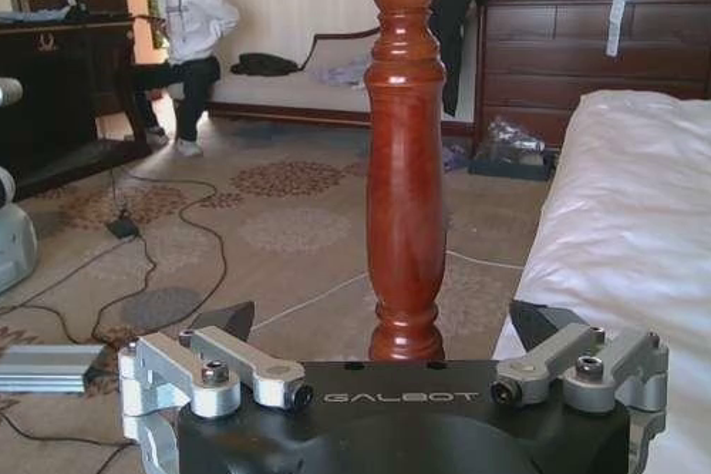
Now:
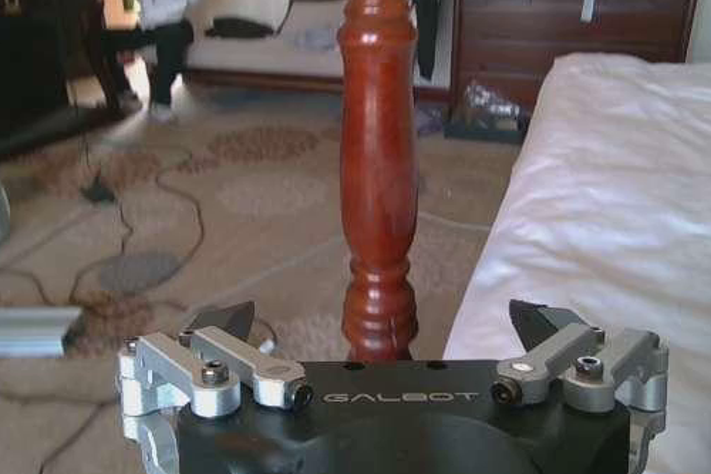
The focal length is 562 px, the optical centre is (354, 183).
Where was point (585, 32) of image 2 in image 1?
[610, 67]
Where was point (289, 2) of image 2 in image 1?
[313, 39]
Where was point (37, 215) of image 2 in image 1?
[63, 249]
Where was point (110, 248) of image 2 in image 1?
[133, 283]
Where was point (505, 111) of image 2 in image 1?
[530, 147]
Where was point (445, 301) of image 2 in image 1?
[472, 342]
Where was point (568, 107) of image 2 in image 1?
[597, 145]
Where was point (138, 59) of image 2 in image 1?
[165, 95]
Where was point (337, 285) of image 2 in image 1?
[362, 324]
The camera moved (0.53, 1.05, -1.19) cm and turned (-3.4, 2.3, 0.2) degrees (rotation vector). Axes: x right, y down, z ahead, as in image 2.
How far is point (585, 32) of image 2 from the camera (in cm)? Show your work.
Same point in image 1: (610, 67)
Lens distortion: small
Corrected for the turn = (610, 67) rotated by (3.4, -2.3, -0.2) degrees = (586, 33)
Disparity in x = 586 - 585 = 1 px, too small to triangulate
Depth ≈ 286.2 cm
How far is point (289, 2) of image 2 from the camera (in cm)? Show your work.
Same point in image 1: (313, 39)
Lens distortion: small
Corrected for the turn = (313, 39) rotated by (3.4, -2.3, -0.2) degrees = (289, 2)
Disparity in x = 289 - 289 = 0 px, too small to triangulate
Depth ≈ 385.8 cm
